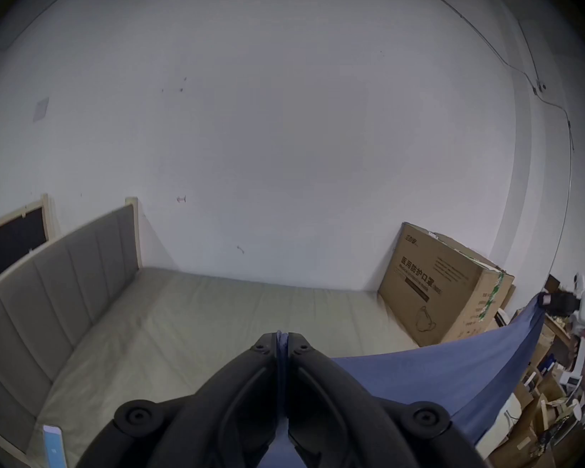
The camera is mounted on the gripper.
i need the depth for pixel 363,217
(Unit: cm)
Around 108.6 cm
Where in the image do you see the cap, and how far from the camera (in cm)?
Not in view
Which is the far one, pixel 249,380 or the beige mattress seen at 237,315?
The beige mattress seen at 237,315
